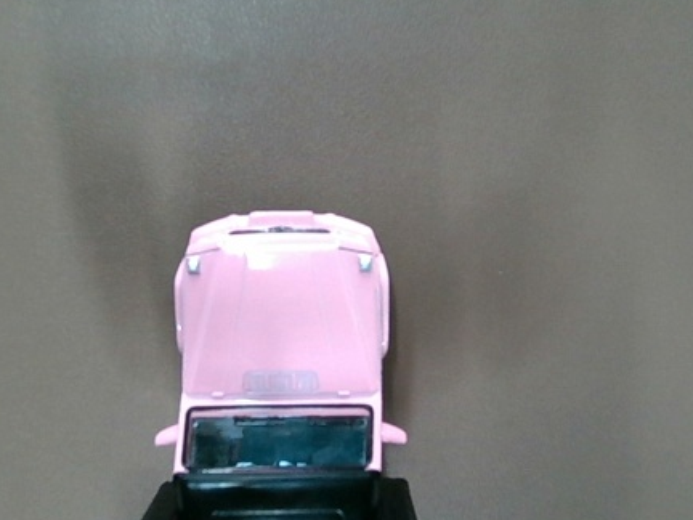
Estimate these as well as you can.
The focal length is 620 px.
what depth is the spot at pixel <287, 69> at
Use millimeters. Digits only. 158
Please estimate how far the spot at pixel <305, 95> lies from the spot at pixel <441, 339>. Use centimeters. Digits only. 7.4
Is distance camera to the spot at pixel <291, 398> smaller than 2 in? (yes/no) no
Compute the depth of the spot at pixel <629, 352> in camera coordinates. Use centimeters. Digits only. 17.3
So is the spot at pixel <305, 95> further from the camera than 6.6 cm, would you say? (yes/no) yes
